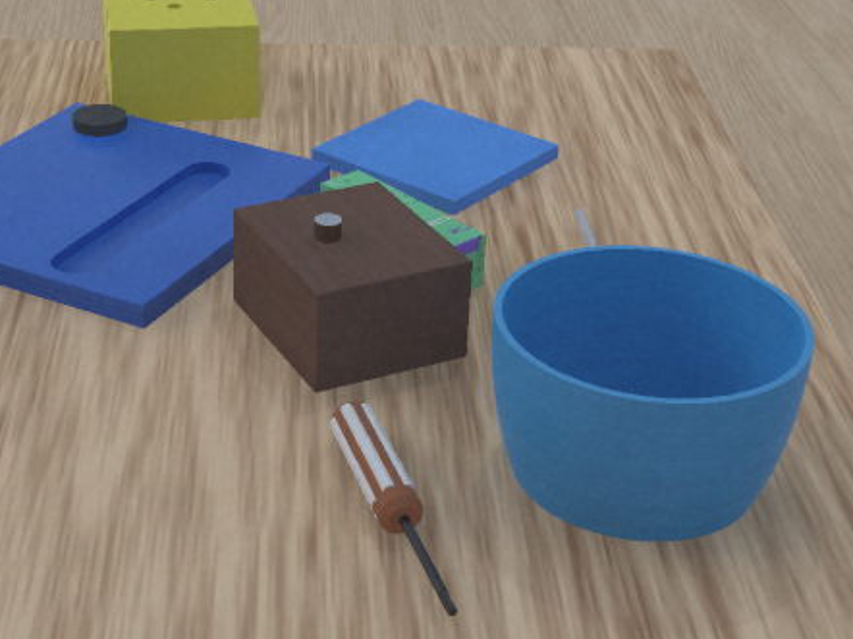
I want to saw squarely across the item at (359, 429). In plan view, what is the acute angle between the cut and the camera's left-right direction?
20°

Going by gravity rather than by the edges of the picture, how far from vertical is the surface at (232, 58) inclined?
0°

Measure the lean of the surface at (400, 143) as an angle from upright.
90°

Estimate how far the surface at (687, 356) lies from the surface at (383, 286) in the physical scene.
5 inches

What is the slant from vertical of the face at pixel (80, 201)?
90°

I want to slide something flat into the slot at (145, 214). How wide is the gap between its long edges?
1 inch

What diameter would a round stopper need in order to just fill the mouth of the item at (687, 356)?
5 inches

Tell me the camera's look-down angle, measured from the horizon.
30°

